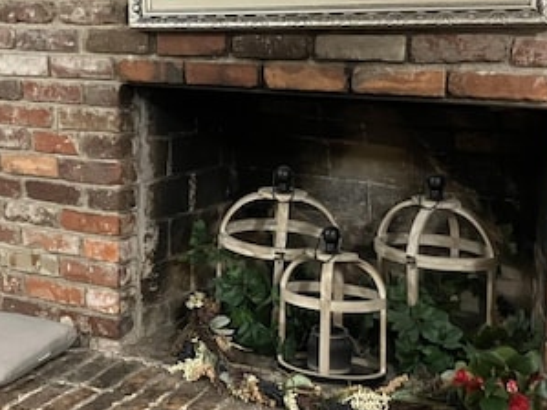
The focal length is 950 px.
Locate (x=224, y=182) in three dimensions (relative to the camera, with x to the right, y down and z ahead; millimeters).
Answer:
(-155, -72, 2957)

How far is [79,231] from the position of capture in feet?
8.54

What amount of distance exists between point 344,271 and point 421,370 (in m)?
0.44

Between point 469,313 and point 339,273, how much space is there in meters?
0.40

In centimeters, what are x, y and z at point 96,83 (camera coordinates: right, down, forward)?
(-48, -33, 250)

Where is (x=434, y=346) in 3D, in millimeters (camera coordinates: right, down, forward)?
(388, 344, 2410)

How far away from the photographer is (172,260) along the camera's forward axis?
2.78 meters

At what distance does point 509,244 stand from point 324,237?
54 cm

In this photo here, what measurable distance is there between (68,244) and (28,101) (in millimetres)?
420

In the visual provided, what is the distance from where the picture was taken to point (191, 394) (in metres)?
2.39

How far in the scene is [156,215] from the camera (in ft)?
8.78

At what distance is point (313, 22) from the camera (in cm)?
217

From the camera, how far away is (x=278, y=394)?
7.61 ft

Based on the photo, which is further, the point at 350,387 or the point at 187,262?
the point at 187,262

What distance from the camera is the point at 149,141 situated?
2.62 m

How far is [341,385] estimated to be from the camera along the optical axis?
2408mm

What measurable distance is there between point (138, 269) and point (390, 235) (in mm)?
713

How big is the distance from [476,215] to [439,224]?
124 millimetres

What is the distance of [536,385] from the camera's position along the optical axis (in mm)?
2049

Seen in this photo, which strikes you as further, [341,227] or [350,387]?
[341,227]
